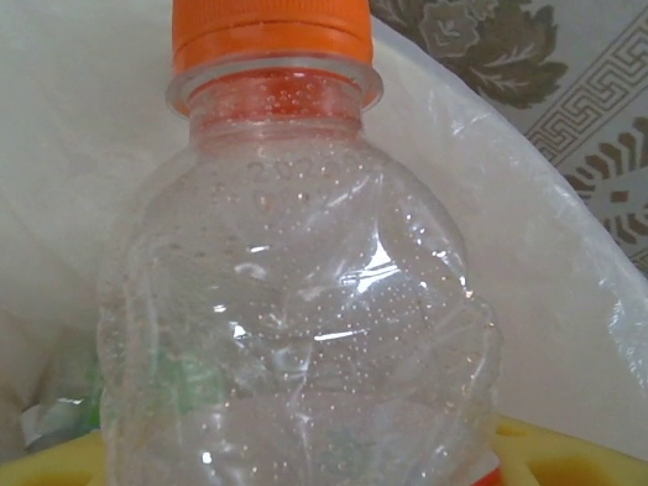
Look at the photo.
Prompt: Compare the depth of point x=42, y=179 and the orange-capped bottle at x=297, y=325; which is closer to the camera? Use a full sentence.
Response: Of point x=42, y=179 and the orange-capped bottle at x=297, y=325, nearest the camera position is the orange-capped bottle at x=297, y=325.

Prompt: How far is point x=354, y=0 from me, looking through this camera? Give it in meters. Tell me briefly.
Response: The z-distance from the camera to point x=354, y=0 is 0.080 m.

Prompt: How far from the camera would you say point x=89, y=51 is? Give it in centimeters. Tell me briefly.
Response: Point x=89, y=51 lies at roughly 13.3 cm from the camera.

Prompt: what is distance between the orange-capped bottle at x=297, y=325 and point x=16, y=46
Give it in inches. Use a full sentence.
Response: The Euclidean distance from the orange-capped bottle at x=297, y=325 to point x=16, y=46 measures 4.7 in.

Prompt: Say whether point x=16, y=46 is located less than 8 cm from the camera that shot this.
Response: No

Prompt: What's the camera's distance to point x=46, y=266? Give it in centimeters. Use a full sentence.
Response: Relative to the camera, point x=46, y=266 sits at a depth of 21.4 cm.

